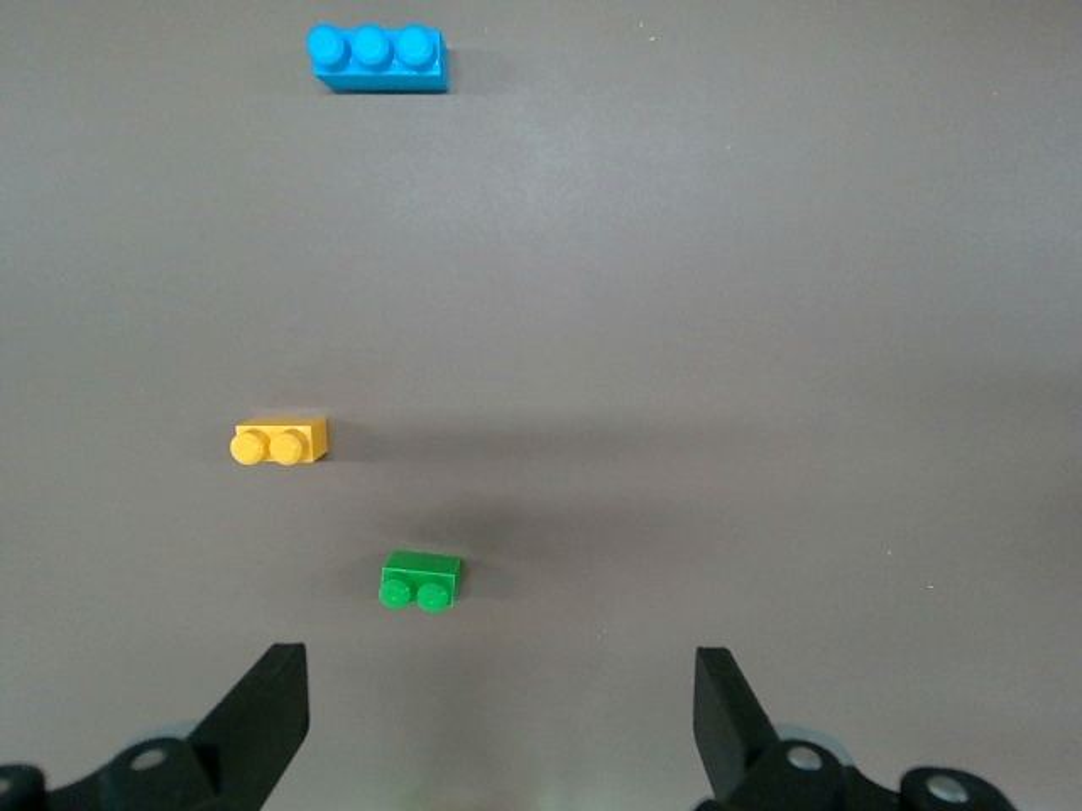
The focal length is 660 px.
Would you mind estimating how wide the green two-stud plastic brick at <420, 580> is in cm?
6.5 centimeters
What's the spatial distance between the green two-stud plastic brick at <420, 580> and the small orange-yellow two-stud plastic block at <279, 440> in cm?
16.4 centimeters
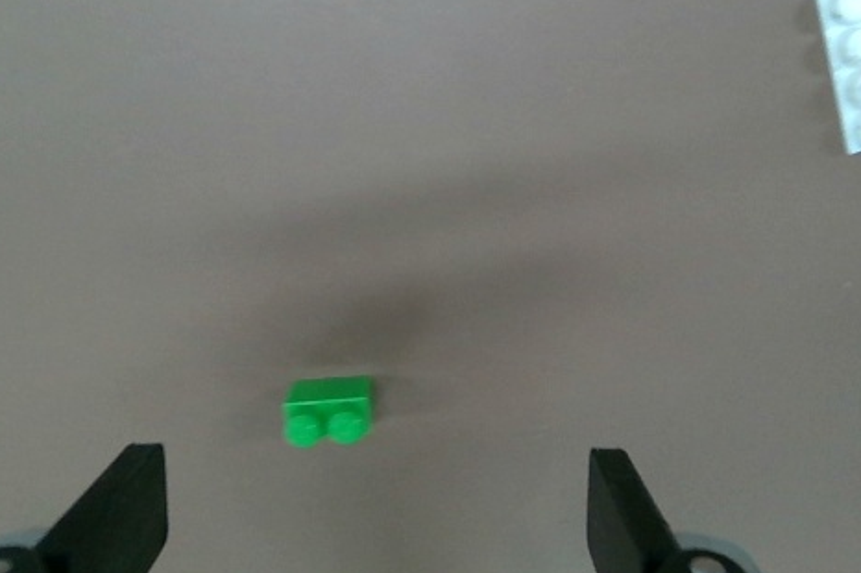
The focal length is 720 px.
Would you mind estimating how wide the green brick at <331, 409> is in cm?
6.7 centimeters
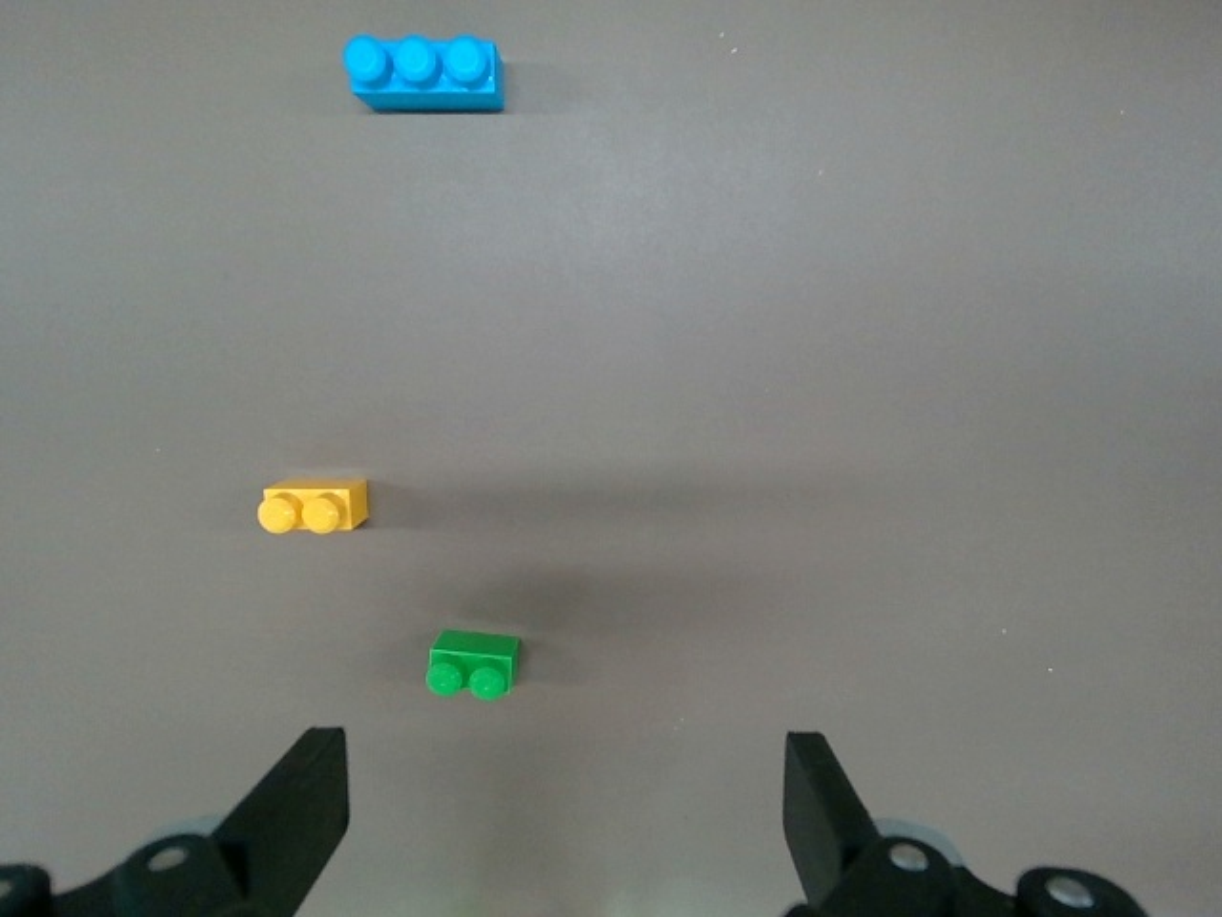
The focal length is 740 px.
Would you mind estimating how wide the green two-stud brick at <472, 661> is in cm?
6.5 centimeters
